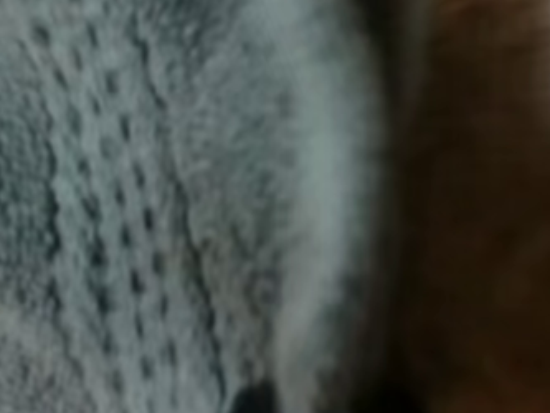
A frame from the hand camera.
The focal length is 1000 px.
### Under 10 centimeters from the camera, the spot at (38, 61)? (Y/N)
N.

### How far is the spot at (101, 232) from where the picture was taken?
14.4 centimeters.

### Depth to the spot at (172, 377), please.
14.5 centimeters.

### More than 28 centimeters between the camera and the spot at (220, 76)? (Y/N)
N.

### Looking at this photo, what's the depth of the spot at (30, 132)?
14.7 centimeters.

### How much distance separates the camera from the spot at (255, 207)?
13.1 centimeters.

